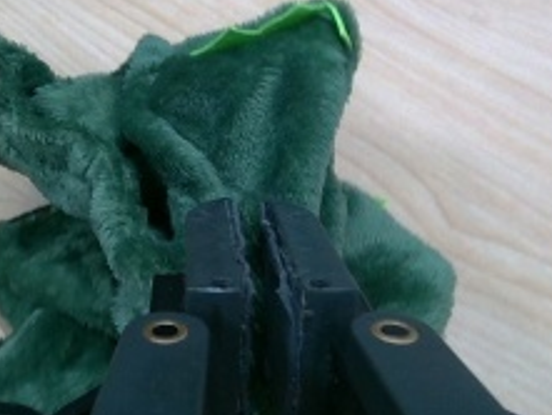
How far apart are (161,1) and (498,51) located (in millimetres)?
182

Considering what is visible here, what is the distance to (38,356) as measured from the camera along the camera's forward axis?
5.53 inches

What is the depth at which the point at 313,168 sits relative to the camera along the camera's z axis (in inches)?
4.45

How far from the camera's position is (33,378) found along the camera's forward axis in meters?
0.136

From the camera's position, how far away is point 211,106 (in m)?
0.127

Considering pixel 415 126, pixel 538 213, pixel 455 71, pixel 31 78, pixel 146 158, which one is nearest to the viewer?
pixel 146 158

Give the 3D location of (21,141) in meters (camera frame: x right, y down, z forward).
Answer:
(-0.072, -0.019, 0.145)

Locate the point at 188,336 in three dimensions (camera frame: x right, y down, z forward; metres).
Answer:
(-0.011, 0.016, 0.068)

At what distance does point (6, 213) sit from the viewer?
0.729 ft

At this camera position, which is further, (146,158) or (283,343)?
(146,158)

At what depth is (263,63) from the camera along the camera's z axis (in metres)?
0.129

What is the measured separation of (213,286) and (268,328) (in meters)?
0.017

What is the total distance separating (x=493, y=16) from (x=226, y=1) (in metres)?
0.140

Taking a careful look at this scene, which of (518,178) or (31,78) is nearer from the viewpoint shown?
(31,78)

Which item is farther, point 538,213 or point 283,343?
point 538,213

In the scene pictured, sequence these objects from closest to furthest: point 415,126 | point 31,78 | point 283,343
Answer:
1. point 283,343
2. point 31,78
3. point 415,126

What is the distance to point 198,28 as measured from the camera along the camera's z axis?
0.296m

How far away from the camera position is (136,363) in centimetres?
6.1

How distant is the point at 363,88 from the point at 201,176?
171 millimetres

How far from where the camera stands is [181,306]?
0.265ft

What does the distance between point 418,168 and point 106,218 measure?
0.155 m

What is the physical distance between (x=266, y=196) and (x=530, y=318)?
0.403 feet

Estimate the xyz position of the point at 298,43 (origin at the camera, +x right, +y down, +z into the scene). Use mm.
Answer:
(5, -39, 131)
